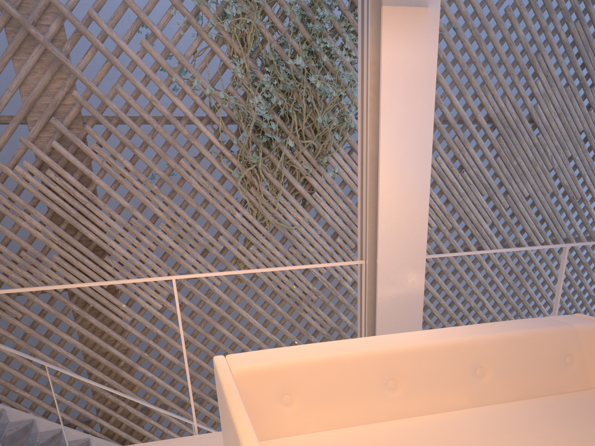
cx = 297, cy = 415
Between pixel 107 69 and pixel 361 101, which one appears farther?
pixel 107 69

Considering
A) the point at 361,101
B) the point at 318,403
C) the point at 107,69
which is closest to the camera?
the point at 318,403

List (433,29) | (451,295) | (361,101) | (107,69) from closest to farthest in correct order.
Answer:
(433,29), (361,101), (107,69), (451,295)

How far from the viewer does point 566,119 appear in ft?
10.4

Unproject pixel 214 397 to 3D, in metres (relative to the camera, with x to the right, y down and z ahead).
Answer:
(-0.55, -0.12, 3.13)

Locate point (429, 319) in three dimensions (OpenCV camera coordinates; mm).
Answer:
(929, -671, 3359)

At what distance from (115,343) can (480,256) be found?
2472mm

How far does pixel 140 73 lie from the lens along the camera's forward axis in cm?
346

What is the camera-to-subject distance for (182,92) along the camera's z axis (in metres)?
2.41

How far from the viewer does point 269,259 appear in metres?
2.87

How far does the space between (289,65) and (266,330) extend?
139 centimetres

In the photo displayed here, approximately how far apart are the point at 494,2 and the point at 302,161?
9.31ft

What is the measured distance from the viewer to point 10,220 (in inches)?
142

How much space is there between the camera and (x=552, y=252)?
3.53m

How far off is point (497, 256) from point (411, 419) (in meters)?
4.34

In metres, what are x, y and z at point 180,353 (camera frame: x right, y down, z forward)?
(-0.71, -0.37, 2.88)

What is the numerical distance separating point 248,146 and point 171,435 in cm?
172

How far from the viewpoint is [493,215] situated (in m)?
3.22

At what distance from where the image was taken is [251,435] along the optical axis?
697 mm

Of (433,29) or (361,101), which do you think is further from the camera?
(361,101)

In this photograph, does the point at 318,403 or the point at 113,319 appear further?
the point at 113,319

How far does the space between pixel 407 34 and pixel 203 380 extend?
2088 millimetres

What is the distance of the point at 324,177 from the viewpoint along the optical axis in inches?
108
